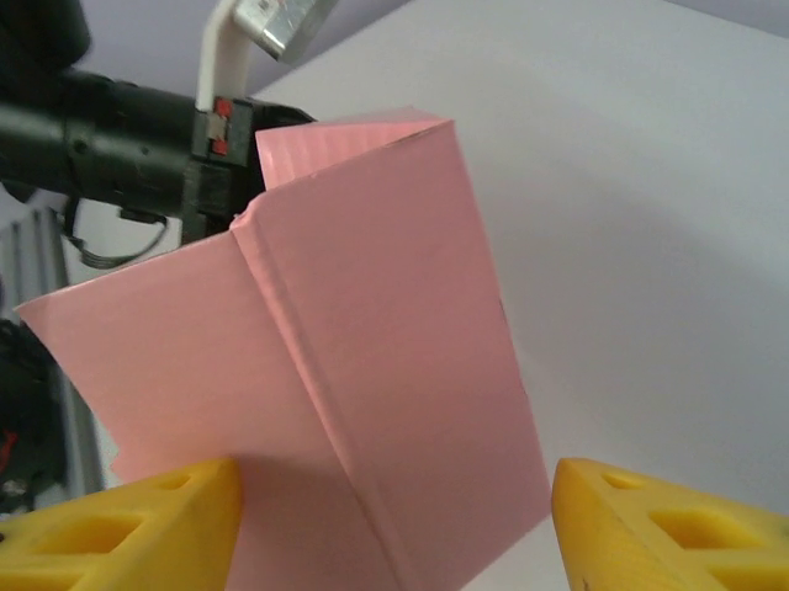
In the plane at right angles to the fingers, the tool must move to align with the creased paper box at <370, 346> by 0.2 inches to the left and 0.9 inches up.
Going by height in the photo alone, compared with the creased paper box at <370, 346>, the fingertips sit lower.
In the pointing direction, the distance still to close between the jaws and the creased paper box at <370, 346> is 0.4 inches.
